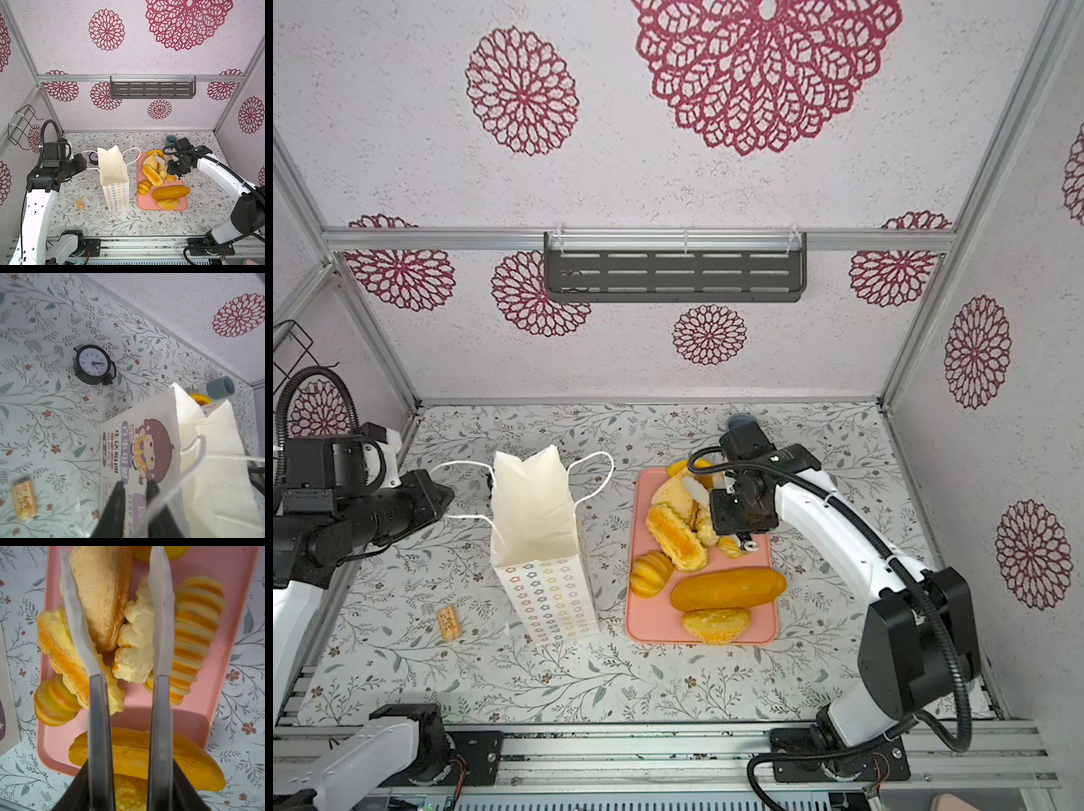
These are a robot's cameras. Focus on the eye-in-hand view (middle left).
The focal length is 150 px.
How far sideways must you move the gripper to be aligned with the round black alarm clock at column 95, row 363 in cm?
10.1 centimetres to the left
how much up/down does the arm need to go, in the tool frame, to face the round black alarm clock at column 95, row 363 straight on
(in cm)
0.8 centimetres up
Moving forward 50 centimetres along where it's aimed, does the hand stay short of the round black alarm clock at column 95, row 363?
no
